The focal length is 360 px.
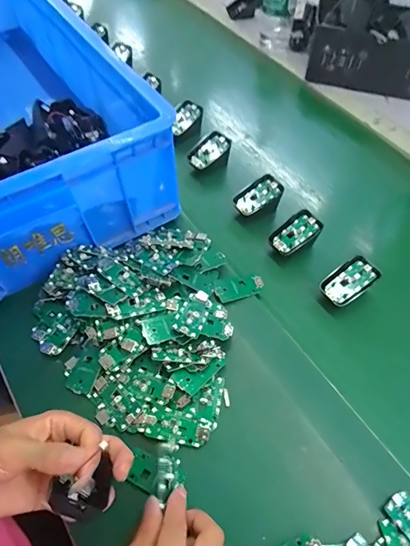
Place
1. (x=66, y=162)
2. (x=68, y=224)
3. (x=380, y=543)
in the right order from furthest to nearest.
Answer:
(x=68, y=224) → (x=66, y=162) → (x=380, y=543)

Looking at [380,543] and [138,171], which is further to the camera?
[138,171]

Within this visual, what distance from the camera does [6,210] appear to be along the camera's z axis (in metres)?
0.38

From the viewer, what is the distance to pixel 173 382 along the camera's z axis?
37.0cm

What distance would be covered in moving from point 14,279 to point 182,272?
20.5cm

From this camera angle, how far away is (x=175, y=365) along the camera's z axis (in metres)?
0.38

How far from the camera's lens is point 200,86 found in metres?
2.05

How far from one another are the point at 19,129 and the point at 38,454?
44.3 cm

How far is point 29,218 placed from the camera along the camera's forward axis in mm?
396

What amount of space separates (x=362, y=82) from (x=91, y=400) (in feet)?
2.56

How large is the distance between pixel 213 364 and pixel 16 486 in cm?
20.8

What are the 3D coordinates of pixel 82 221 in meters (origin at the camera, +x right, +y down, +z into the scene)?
(-0.147, -0.056, 0.464)

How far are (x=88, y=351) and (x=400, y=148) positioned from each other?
62.1cm

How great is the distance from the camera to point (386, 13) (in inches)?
32.00

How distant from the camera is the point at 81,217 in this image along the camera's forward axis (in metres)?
0.46

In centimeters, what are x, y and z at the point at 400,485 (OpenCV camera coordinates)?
(18.8, 20.4, 31.1)

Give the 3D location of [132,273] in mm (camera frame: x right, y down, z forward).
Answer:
(-83, 5, 429)

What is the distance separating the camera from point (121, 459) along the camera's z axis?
0.28 meters

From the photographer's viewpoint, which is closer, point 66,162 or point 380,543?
point 380,543

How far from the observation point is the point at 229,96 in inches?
80.83

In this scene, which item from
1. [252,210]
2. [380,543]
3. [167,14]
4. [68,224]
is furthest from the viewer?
[167,14]

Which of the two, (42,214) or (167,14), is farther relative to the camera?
(167,14)

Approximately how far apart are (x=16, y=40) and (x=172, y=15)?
1013 millimetres
